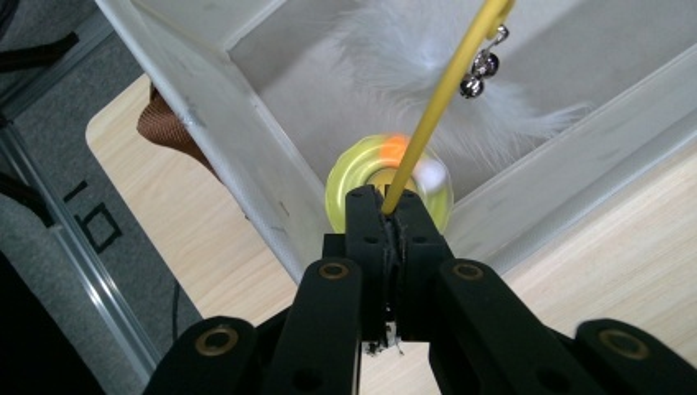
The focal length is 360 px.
Locate the bin and estimate the distance from the camera (cm). If it isn't there, say skip.
(204, 124), 18.1 centimeters
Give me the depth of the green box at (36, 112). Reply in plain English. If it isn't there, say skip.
skip
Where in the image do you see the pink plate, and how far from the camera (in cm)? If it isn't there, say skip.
skip
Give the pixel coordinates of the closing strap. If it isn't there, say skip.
skip
